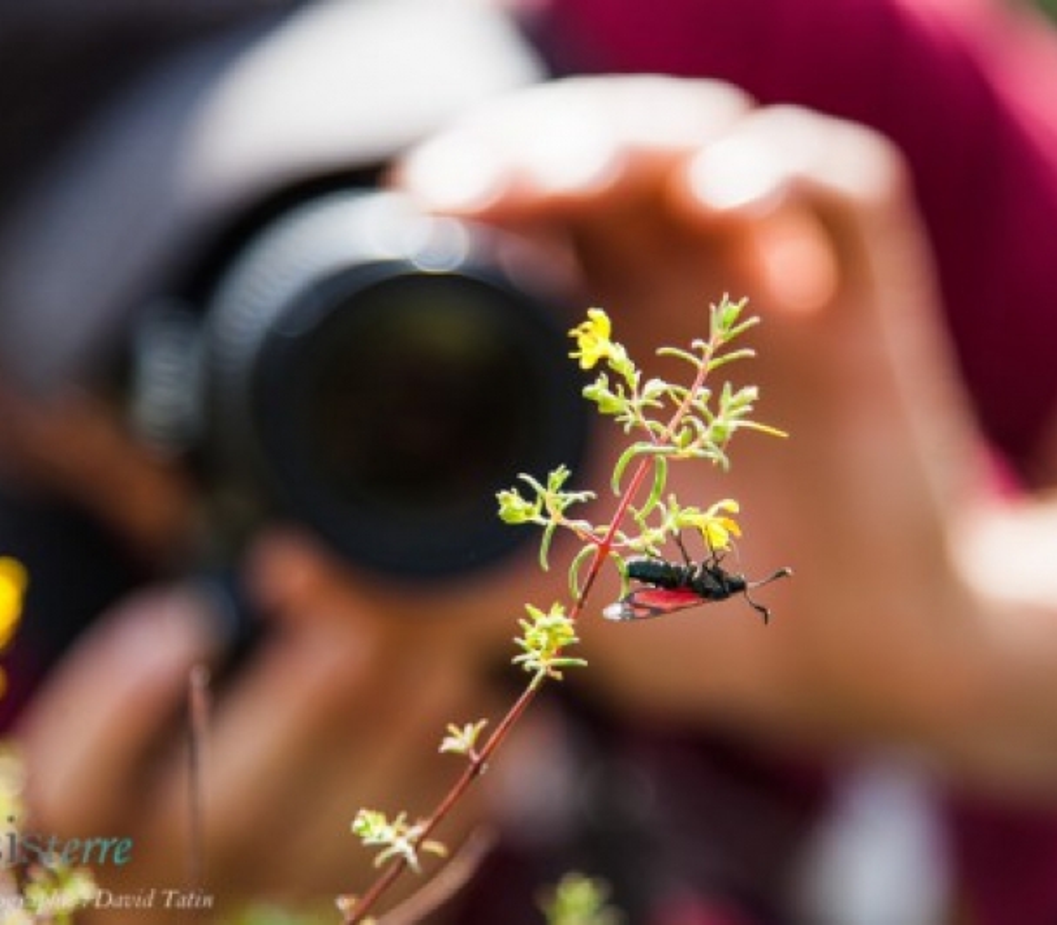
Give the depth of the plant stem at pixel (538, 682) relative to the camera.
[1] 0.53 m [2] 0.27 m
2
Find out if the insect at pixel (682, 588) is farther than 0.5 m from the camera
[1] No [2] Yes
1
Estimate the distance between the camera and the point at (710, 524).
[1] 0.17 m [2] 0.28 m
2
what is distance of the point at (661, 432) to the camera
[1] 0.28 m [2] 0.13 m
1
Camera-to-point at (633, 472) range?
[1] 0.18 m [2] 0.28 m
2
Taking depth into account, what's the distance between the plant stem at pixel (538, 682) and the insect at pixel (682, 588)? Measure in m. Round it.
0.02 m
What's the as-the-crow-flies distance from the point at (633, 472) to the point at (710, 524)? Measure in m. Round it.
0.01 m
